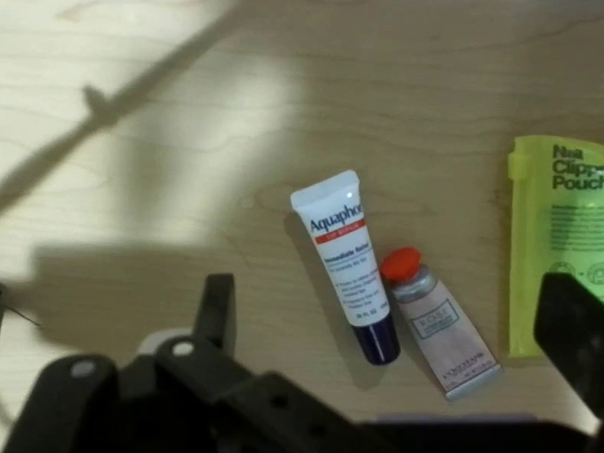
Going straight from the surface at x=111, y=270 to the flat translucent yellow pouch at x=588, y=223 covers 7.8 inches.
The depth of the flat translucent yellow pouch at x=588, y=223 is 9.1 inches.
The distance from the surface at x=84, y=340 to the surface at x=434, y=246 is 6.3 inches.
